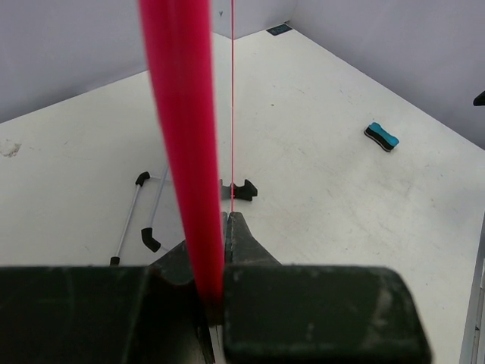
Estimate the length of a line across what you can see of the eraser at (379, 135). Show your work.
Actual span ≈ 7.2 cm
Opposite edges: (368, 126), (394, 147)
Apparent span = sqrt((394 - 368)^2 + (147 - 126)^2) = 33 px
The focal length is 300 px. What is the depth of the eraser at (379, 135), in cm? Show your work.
Distance = focal length * actual span / apparent span = 300 * 7.2 / 33 = 65.5 cm
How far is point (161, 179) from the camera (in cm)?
45.0
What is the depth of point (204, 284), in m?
0.069
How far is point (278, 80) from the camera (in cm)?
71.3
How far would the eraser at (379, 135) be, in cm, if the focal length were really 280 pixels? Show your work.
Distance = focal length * actual span / apparent span = 280 * 7.2 / 33 = 61.1 cm
